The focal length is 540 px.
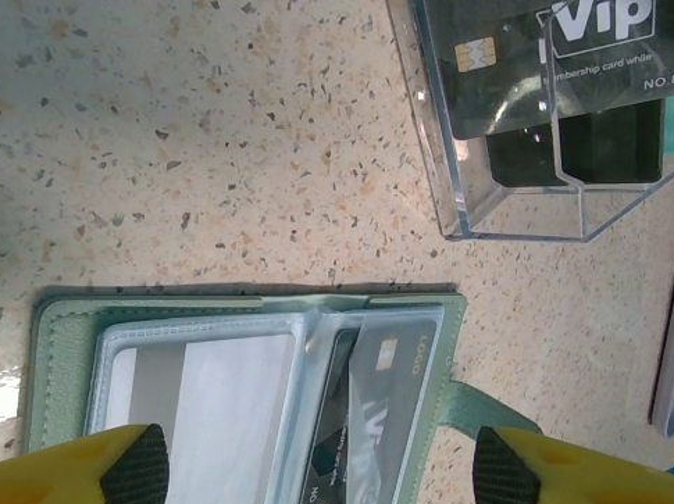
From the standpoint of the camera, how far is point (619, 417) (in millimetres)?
420

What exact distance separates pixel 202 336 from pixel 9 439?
0.162ft

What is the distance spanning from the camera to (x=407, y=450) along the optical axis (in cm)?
21.7

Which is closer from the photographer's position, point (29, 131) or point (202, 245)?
point (29, 131)

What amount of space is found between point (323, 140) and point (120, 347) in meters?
0.079

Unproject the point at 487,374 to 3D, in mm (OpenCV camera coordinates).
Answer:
(72, 59, 261)

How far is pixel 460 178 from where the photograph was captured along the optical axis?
0.204 meters

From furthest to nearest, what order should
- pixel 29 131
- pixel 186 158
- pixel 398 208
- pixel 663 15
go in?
pixel 398 208
pixel 663 15
pixel 186 158
pixel 29 131

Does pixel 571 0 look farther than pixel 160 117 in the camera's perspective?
Yes

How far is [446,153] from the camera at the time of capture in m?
0.194

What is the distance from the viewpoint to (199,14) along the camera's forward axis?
0.402 ft

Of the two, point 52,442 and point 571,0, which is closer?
point 52,442

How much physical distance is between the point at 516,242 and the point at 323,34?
0.462 feet

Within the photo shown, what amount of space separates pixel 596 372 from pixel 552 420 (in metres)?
0.054

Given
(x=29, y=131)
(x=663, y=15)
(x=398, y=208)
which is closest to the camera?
(x=29, y=131)

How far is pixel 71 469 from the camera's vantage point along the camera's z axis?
7.0 cm

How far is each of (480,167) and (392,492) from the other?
0.133 meters

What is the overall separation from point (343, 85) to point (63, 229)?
0.281 feet

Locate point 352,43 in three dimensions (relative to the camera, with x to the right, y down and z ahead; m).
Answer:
(0.004, -0.059, 0.154)

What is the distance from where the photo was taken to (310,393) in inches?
6.72

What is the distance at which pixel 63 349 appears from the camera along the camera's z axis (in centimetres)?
12.1

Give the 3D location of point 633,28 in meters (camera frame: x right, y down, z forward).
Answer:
(0.082, -0.062, 0.153)

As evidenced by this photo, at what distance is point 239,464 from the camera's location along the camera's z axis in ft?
0.519
